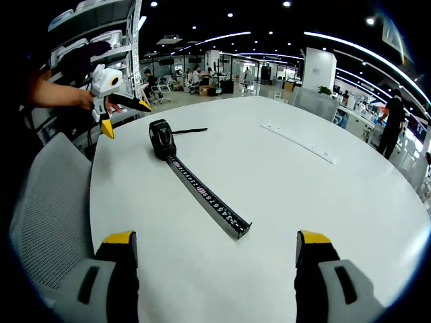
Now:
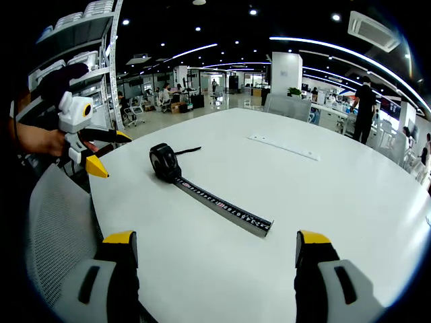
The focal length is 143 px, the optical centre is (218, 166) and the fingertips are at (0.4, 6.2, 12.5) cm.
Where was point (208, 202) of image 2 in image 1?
[190, 186]
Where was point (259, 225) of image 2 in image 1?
[234, 224]
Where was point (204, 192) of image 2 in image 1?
[190, 174]
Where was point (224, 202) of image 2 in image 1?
[206, 189]
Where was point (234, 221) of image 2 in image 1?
[210, 212]
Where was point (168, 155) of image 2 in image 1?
[162, 131]
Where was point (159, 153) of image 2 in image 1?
[155, 128]
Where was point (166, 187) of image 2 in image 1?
[157, 163]
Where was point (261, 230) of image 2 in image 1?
[234, 230]
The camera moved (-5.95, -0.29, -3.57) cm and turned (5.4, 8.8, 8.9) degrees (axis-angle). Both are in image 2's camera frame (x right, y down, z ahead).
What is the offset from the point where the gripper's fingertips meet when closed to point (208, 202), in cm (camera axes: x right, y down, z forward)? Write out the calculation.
In image 1: (190, 186)
Lens distortion: small
With the camera's turn undone = (190, 186) rotated by (-5.4, -8.8, -8.9) degrees = (170, 207)
Parallax in x = 170 − 208 = -38 px
Pixels from centre = 170 − 218 = -48 px
Depth = (focal length × move right − pixels from centre × move ahead) / parallax = (143 × (-5.95) − (-48) × (-3.57)) / (-38) = (-850.85 − 171.36) / (-38) = -1022.21 / (-38) = 26.9 cm
Right of the camera ≈ -1.9 cm
Down from the camera ≈ 7.0 cm
Offset = (right, down, depth) − fingertips = (-1.9, 7.0, 26.9) − (0.4, 6.2, 12.5) = (-2.3, 0.8, 14.4) cm
Between the fingers? no
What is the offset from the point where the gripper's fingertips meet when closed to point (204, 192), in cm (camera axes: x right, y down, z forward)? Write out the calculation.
In image 1: (190, 174)
Lens distortion: small
With the camera's turn undone = (190, 174) rotated by (-5.4, -8.8, -8.9) degrees = (169, 195)
Parallax in x = 169 − 204 = -35 px
Pixels from centre = 169 − 218 = -49 px
Depth = (focal length × move right − pixels from centre × move ahead) / parallax = (143 × (-5.95) − (-49) × (-3.57)) / (-35) = (-850.85 − 174.93) / (-35) = -1025.78 / (-35) = 29.3 cm
Right of the camera ≈ -2.9 cm
Down from the camera ≈ 5.5 cm
Offset = (right, down, depth) − fingertips = (-2.9, 5.5, 29.3) − (0.4, 6.2, 12.5) = (-3.3, -0.7, 16.8) cm
Between the fingers? no
